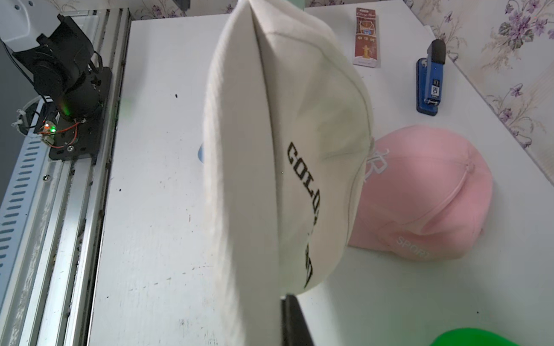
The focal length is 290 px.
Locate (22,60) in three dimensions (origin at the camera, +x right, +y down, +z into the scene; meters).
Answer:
(-0.351, -0.145, 0.372)

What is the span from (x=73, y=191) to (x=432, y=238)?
50.6 centimetres

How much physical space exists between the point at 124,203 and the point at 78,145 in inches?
5.10

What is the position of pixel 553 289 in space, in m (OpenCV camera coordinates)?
(0.368, 0.143, 0.409)

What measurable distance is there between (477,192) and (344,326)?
22.5 centimetres

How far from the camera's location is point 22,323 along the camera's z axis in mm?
344

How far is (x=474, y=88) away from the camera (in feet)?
2.066

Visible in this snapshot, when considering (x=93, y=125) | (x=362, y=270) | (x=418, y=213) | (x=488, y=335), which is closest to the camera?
(x=488, y=335)

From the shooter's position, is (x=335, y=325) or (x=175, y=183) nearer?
(x=335, y=325)

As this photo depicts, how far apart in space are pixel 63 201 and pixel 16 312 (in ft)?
0.449

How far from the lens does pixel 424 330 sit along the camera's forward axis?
0.372 meters

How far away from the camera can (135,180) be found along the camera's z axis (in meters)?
0.443

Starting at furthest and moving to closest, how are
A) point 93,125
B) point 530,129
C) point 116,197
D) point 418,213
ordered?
point 530,129 → point 93,125 → point 116,197 → point 418,213

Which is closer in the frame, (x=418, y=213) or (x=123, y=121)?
(x=418, y=213)

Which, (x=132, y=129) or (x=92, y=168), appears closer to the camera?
(x=92, y=168)

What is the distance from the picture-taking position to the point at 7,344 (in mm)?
333

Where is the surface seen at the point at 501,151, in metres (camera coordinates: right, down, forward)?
(0.397, -0.038, 0.521)

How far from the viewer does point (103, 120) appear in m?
0.492

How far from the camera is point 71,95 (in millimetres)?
437

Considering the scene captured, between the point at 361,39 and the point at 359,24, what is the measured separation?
0.055 metres

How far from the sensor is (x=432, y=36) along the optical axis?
2.271 ft

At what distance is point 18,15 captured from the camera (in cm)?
32.9

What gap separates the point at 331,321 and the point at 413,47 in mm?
583
